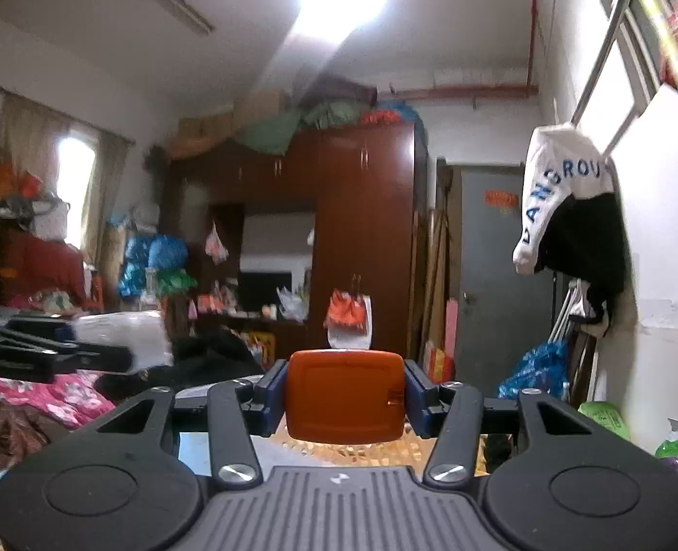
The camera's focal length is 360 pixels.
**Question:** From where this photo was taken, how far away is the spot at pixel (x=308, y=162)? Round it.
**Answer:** Approximately 290 cm.

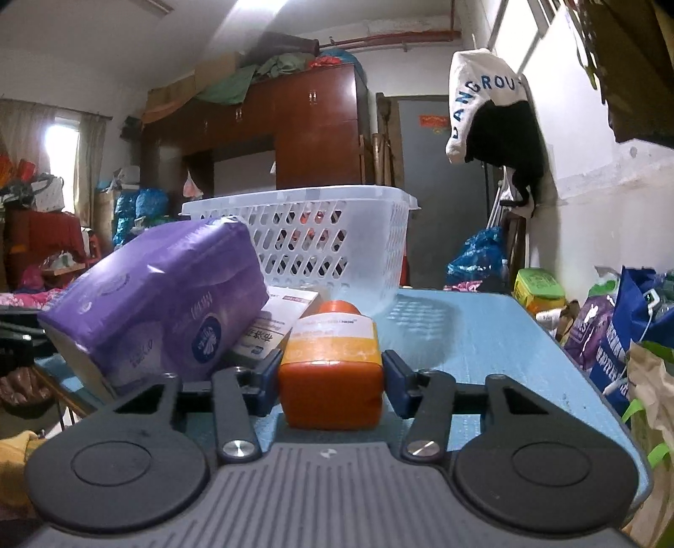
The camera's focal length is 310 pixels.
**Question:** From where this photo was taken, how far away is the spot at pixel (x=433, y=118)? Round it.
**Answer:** Approximately 252 cm.

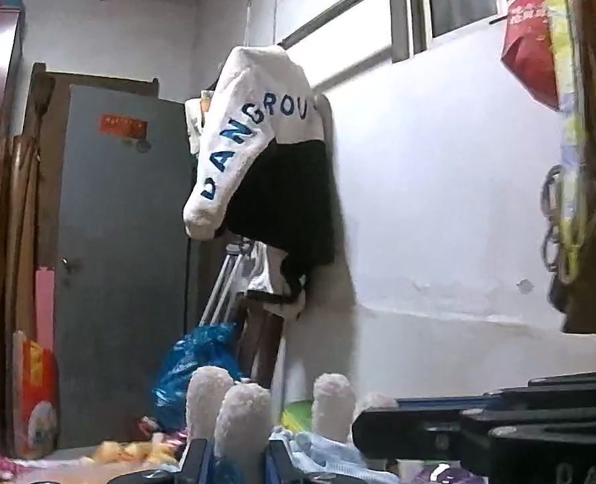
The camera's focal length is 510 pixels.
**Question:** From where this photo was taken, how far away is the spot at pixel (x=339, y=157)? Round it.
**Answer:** Approximately 156 cm.

